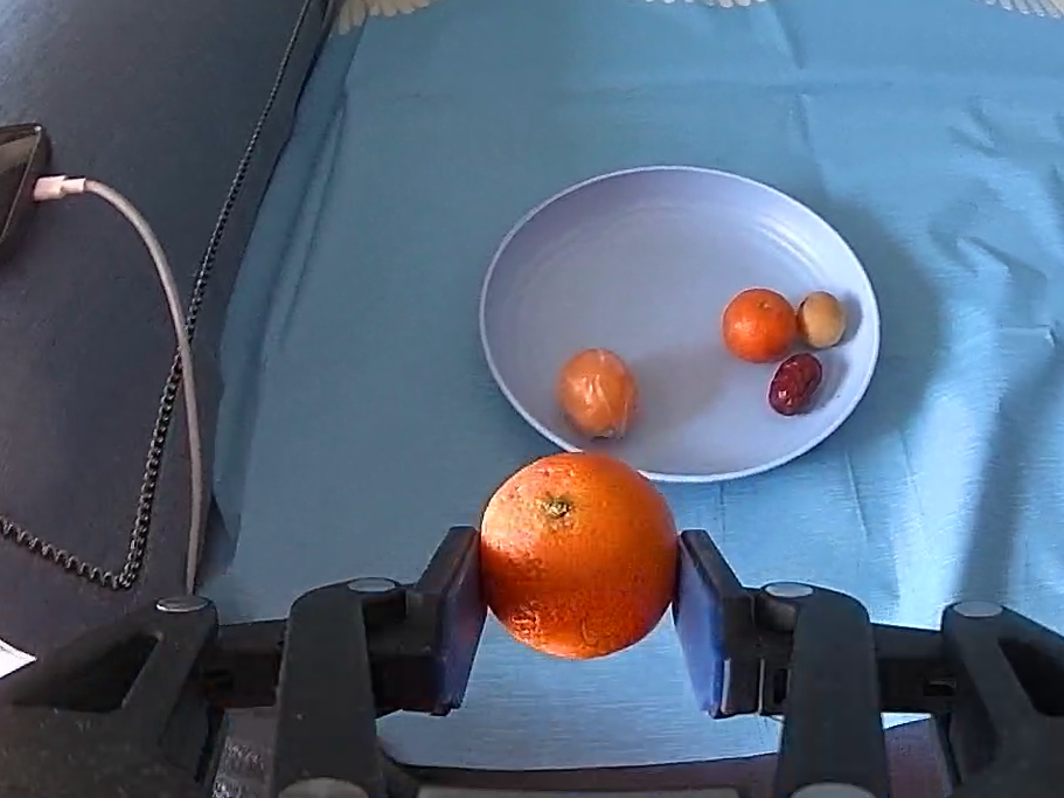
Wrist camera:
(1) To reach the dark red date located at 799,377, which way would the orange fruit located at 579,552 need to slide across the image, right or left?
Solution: right
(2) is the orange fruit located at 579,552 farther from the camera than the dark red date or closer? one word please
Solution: closer
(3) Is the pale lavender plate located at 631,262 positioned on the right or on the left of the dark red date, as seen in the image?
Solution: left
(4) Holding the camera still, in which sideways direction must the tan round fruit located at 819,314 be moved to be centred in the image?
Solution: left
